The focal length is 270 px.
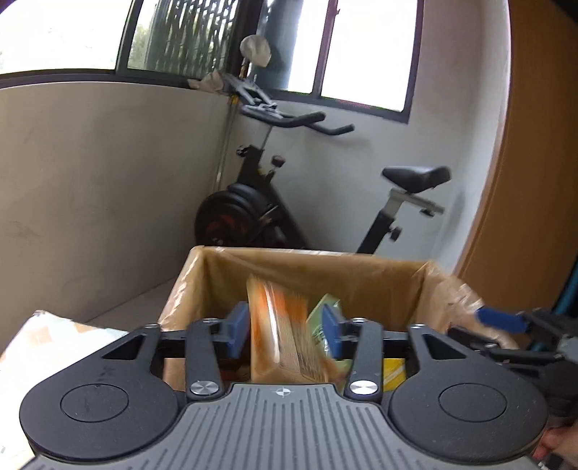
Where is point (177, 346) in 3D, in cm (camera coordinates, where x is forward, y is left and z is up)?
(9.0, 4.0, -3.8)

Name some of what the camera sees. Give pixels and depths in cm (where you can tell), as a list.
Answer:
- exercise bike [260,210]: 110.2 cm
- open cardboard box [361,268]: 29.9 cm
- wooden panel [535,181]
- orange snack bar [282,336]

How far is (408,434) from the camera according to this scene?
0.137 feet

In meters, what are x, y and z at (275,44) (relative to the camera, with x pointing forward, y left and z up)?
(1.289, 0.056, 1.182)

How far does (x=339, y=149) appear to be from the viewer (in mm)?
1153

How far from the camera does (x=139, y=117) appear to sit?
89.4 cm

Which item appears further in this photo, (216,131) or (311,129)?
(216,131)

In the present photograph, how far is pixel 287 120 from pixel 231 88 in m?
0.385

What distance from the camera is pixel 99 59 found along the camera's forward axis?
2.359ft

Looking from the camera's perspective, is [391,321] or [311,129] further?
[311,129]

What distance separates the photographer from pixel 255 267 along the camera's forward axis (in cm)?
28.6

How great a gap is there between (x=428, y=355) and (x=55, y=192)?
106.9 cm

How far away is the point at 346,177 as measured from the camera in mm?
1173

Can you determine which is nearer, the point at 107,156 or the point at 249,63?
the point at 107,156

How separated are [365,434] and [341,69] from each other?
149.9cm

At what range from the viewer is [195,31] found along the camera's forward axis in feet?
3.657

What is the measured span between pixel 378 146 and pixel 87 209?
1.216 metres

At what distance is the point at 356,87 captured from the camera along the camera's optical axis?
1.172 meters
